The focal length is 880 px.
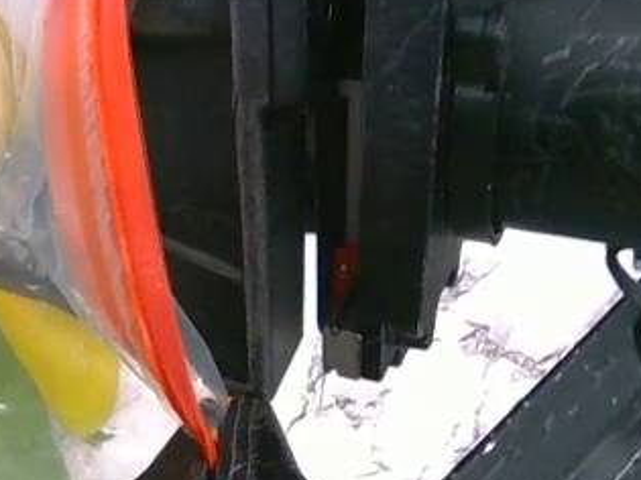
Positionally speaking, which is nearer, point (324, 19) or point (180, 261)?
point (324, 19)

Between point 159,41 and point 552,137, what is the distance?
2.27 inches

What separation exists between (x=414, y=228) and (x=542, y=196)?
19 millimetres

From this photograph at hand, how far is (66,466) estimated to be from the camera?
24.4cm

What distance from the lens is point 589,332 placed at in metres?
0.395

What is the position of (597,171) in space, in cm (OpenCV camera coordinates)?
(3.7, -0.9, 12.1)

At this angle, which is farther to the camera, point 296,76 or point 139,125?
point 139,125

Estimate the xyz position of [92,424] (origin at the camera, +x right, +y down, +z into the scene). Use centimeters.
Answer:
(-6.4, 5.2, 24.2)

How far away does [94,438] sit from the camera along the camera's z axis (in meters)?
0.244

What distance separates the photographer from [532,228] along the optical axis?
0.439 ft

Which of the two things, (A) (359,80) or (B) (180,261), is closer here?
(A) (359,80)

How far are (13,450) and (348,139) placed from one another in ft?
0.526

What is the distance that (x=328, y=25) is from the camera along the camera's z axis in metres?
0.120

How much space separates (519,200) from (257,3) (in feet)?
0.152

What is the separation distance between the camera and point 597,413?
1.296ft

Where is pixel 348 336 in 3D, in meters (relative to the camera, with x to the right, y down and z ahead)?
(0.004, 0.015, 0.135)

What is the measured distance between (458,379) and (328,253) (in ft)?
0.730

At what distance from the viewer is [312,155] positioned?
13.4cm

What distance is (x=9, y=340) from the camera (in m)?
0.232

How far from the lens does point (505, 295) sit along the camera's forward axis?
0.366 meters
